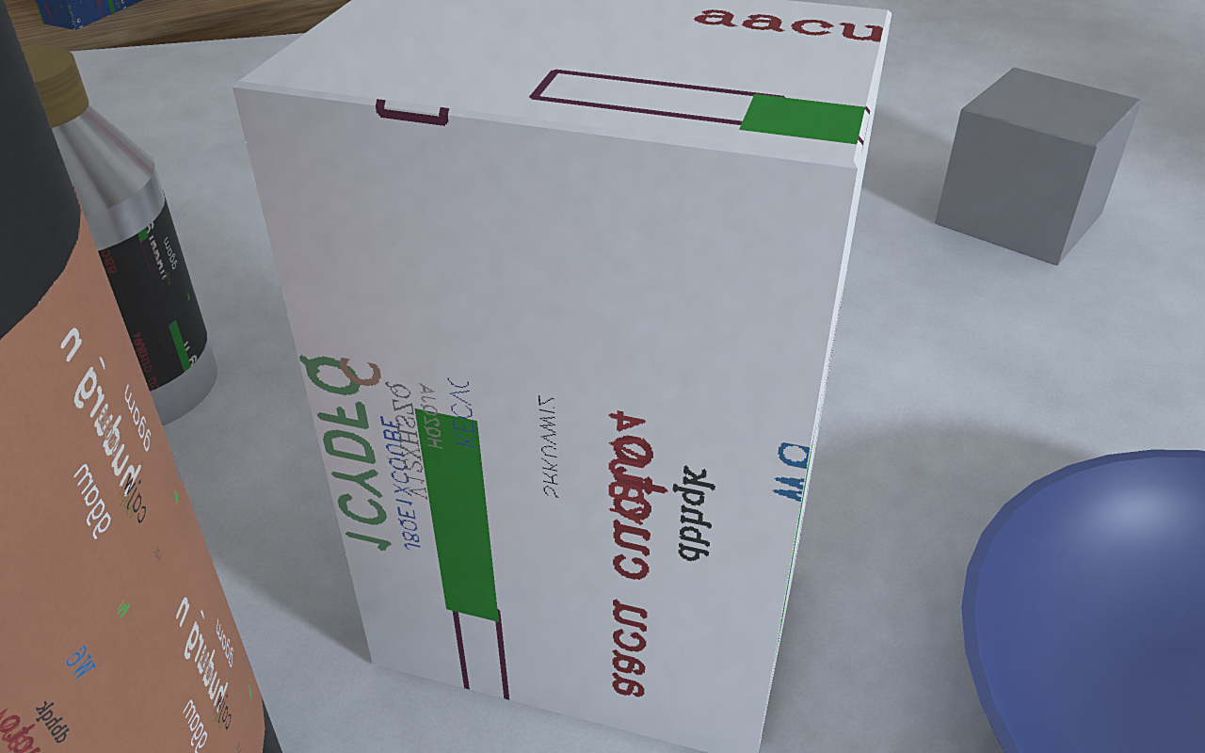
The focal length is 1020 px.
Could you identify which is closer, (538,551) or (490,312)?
(490,312)

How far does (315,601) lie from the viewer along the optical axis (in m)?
0.281

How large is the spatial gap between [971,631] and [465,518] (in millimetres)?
118

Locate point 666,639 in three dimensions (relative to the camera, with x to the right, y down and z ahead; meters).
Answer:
(0.014, 0.057, 0.222)

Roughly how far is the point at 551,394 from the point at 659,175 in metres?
0.051

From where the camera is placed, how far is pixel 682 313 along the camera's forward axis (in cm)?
16.8

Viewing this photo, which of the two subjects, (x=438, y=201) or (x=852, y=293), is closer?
(x=438, y=201)

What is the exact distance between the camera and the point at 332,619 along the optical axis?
0.907 ft

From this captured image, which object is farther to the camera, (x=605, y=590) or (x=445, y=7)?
(x=605, y=590)

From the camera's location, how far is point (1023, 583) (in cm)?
26.3

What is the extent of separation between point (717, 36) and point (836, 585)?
0.164m

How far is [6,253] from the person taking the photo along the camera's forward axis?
0.381 feet

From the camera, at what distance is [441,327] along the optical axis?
0.606ft

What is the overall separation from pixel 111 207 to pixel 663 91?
0.649 ft

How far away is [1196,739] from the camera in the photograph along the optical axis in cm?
24.4

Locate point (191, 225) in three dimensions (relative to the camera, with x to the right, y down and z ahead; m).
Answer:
(-0.175, -0.064, 0.437)

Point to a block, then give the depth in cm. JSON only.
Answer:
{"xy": [1035, 163], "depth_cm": 39.4}

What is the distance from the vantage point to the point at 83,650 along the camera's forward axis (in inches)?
5.54
